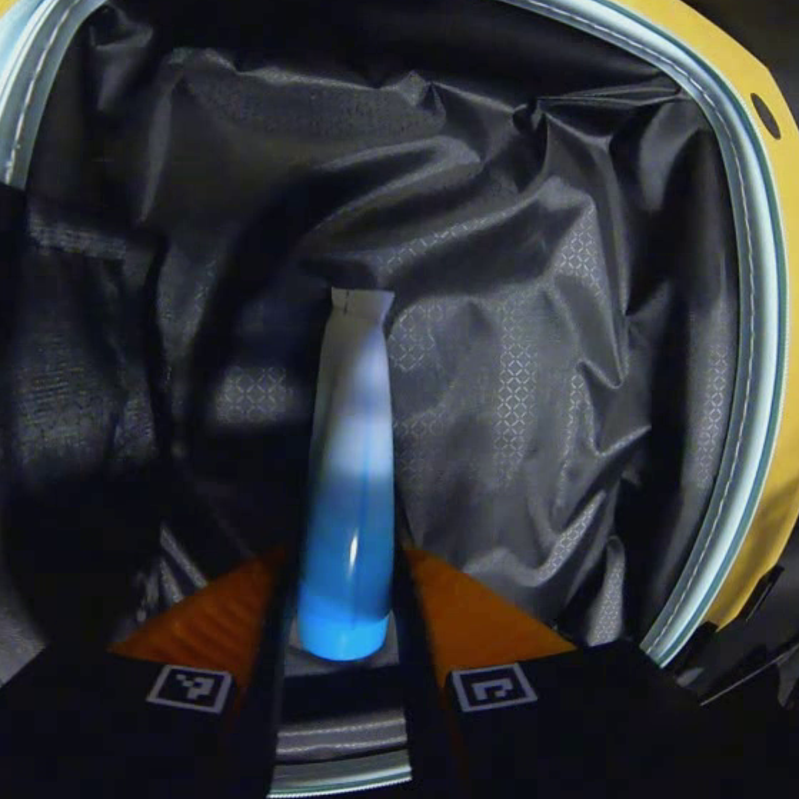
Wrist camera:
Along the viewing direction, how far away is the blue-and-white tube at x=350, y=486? 11.5 cm, roughly.
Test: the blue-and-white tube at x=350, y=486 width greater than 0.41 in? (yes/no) yes
